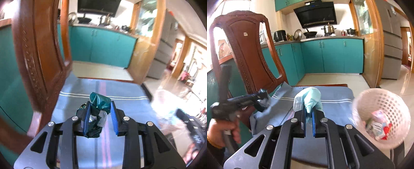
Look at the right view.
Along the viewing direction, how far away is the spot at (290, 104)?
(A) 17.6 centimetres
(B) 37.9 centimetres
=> (B)
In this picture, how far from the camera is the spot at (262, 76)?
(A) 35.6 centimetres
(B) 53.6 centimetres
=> (A)
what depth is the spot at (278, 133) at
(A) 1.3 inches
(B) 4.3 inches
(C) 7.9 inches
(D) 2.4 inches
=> (D)
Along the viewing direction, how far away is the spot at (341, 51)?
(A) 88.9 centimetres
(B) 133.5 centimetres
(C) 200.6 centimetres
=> (B)
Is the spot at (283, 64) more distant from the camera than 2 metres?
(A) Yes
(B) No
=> (B)
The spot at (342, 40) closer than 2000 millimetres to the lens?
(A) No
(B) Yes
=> (B)
